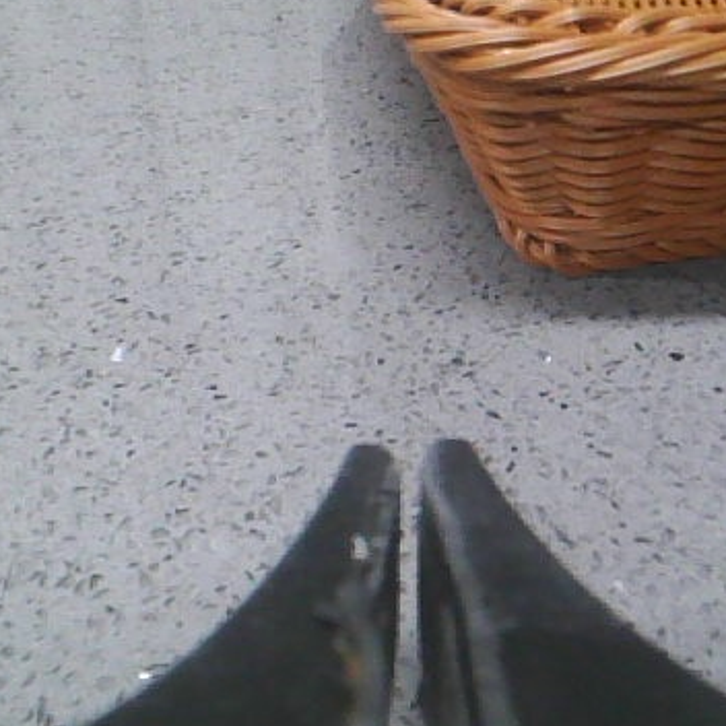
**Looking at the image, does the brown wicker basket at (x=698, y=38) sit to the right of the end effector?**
Yes.

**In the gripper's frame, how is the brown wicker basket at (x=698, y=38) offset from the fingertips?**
Right by 4.9 centimetres; up by 4.9 centimetres; forward by 7.3 centimetres.

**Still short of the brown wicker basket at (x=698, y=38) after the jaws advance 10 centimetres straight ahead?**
No.

